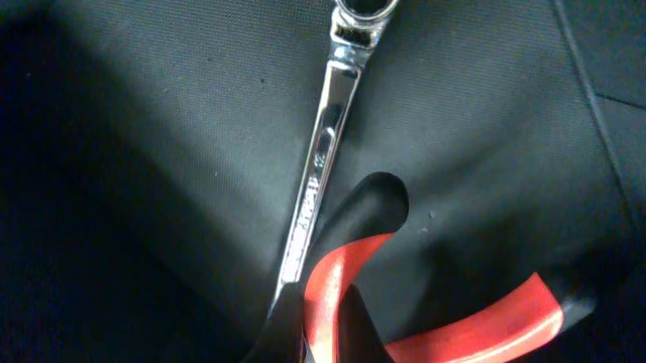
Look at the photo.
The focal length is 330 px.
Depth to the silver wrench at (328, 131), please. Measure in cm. 11.3 cm
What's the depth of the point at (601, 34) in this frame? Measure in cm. 8.9 cm
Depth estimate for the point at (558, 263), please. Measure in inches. 5.1 in
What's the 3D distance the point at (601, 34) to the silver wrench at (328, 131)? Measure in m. 0.081 m
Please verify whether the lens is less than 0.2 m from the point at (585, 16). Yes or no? yes
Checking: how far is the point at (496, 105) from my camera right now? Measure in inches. 4.2 in
